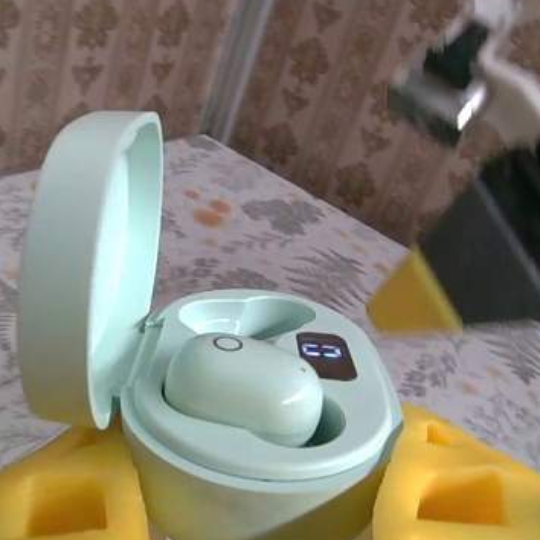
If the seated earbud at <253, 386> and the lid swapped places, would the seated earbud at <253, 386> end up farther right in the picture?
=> no
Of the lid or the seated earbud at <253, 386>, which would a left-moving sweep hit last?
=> the lid
